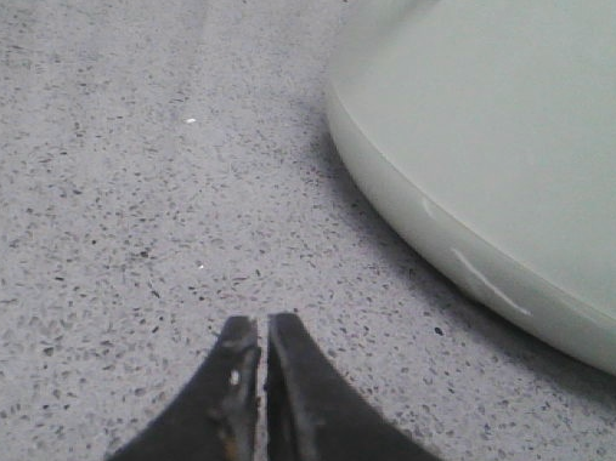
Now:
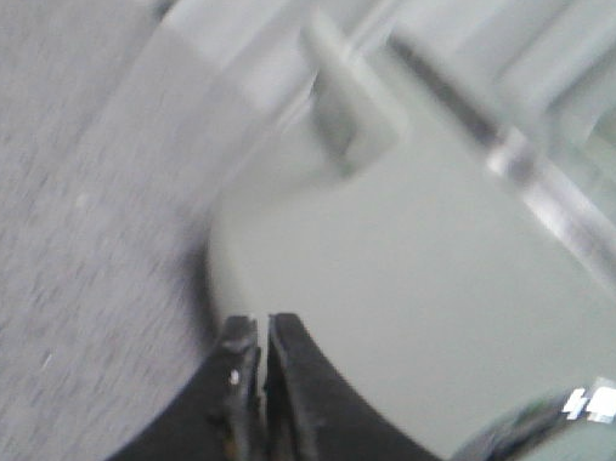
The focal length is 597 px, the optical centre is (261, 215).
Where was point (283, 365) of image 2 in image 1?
on the gripper
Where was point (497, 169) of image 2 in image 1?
out of view
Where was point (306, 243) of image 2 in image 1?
[423, 72]
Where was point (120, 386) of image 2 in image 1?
[279, 276]
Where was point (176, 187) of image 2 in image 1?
[283, 81]
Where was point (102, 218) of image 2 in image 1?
[216, 131]
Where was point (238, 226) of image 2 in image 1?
[348, 86]
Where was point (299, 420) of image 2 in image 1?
on the gripper
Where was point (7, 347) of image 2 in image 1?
[160, 266]
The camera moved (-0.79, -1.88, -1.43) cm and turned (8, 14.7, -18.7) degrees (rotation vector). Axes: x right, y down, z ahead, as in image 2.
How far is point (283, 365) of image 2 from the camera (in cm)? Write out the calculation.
In image 1: it moves with the camera, so can't triangulate
Depth by eye ≈ 9.1 cm
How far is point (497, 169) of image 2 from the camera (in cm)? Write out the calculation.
In image 1: out of view, so can't triangulate
Depth by eye ≈ 20.4 cm
